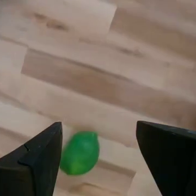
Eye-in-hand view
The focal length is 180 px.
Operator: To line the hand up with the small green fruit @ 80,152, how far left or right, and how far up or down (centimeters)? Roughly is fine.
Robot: 2 cm left, 9 cm down
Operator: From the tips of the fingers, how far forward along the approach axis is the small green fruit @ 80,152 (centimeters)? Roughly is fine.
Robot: 9 cm
